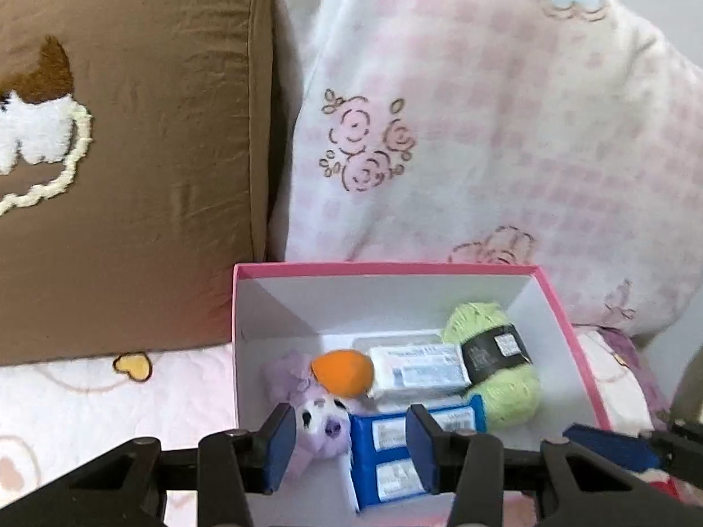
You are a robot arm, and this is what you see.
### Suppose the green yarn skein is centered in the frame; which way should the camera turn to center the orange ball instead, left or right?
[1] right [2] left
2

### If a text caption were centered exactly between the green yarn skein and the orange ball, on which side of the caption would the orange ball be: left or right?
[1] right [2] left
2

